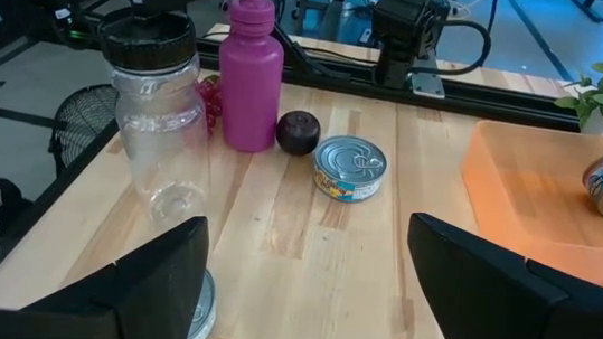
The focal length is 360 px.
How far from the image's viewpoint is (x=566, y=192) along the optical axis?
1.573ft

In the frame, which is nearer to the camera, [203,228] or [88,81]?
[203,228]

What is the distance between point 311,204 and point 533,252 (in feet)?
0.721

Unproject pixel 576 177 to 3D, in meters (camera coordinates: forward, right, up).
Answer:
(0.493, 0.361, -0.010)

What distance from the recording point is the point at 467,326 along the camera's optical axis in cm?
8.2

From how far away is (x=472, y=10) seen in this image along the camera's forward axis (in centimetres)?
336.2

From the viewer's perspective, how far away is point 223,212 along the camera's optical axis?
1.301ft

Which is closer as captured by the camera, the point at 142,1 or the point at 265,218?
the point at 142,1

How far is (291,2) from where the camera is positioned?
282.4 cm

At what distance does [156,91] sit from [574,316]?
0.260 metres

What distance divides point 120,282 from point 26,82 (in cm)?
255.0

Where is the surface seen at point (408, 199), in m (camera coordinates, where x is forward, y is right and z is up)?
(0.442, 0.127, -0.036)

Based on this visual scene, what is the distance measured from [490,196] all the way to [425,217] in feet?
1.115

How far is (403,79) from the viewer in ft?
1.913

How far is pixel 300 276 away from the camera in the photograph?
35.0 centimetres

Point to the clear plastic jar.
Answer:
(156,142)

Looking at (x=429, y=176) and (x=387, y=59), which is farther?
(x=387, y=59)

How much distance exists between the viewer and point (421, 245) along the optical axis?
0.101 meters
